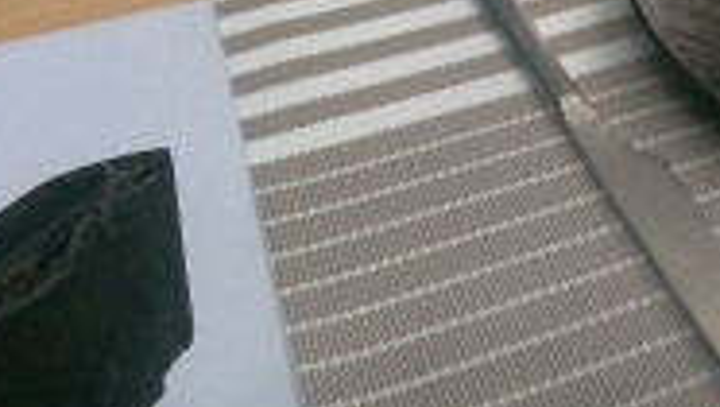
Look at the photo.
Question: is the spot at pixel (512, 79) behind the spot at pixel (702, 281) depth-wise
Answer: Yes.

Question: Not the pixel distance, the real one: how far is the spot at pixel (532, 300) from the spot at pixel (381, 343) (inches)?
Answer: 1.6 inches.

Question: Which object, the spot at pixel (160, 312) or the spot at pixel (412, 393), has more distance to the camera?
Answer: The spot at pixel (412, 393).

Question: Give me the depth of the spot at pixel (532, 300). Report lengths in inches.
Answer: 8.7 inches.

